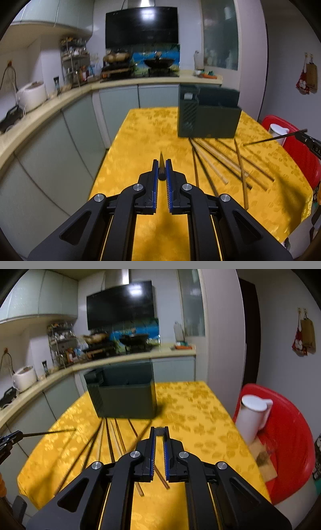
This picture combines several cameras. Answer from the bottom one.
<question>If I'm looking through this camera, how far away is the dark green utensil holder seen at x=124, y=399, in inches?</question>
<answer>13.6 inches</answer>
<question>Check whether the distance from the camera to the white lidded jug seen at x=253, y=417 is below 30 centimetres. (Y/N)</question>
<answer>N</answer>
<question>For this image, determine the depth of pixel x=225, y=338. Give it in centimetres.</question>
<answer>65.1 centimetres</answer>
